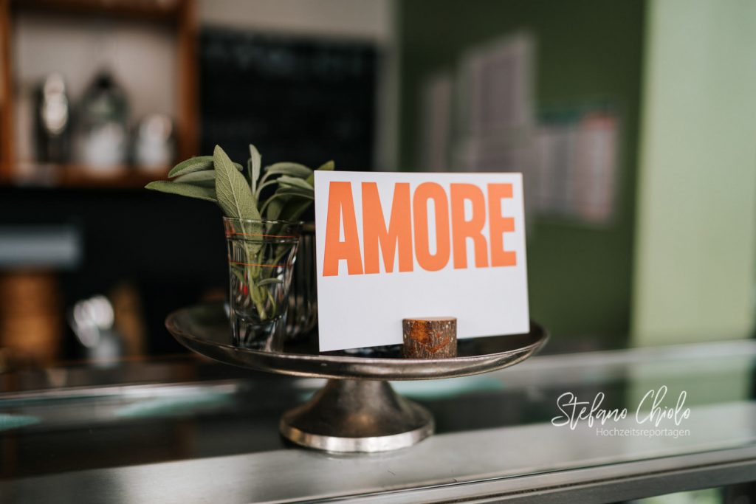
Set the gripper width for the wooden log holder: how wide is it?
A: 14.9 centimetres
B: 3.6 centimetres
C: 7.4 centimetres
B
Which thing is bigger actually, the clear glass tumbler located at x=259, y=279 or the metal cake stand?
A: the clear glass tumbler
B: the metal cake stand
B
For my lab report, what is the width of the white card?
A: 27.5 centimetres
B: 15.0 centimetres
B
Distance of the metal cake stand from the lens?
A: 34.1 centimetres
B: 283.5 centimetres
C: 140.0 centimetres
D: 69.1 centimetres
D
